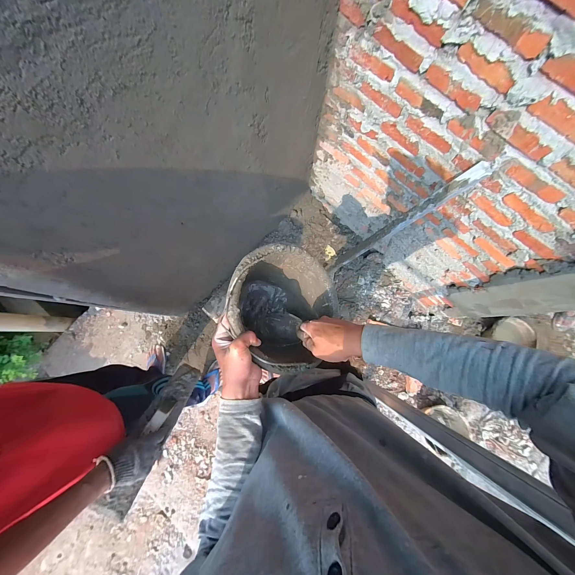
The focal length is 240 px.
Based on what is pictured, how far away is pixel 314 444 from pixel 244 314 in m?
0.349

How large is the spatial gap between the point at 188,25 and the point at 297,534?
730mm

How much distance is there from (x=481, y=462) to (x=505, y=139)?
30.40 inches

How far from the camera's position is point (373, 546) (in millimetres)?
168

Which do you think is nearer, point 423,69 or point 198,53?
point 198,53

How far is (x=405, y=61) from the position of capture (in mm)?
621

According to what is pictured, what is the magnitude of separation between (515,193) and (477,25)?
40.7 centimetres

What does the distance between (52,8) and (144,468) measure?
859 mm

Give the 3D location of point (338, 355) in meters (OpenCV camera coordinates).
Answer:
(0.079, 0.105, 0.373)

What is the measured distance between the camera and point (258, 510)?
251 millimetres

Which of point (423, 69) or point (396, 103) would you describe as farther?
point (396, 103)

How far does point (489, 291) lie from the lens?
1.004m

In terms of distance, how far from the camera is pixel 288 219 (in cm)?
146.3

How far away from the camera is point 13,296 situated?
1.820 ft

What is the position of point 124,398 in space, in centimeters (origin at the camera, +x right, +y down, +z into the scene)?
(-52.1, 35.7, 77.4)

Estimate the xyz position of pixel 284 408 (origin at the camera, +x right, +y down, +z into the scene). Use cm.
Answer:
(-0.5, 19.5, 39.0)

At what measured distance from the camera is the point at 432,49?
565 millimetres

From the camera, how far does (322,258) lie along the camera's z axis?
1.479 meters

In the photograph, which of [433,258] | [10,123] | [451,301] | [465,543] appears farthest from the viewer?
[451,301]

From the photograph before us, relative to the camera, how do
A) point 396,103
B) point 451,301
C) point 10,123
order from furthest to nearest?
1. point 451,301
2. point 396,103
3. point 10,123

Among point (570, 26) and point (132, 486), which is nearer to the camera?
point (570, 26)

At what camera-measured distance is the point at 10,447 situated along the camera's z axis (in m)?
0.445

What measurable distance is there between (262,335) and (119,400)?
0.569 meters
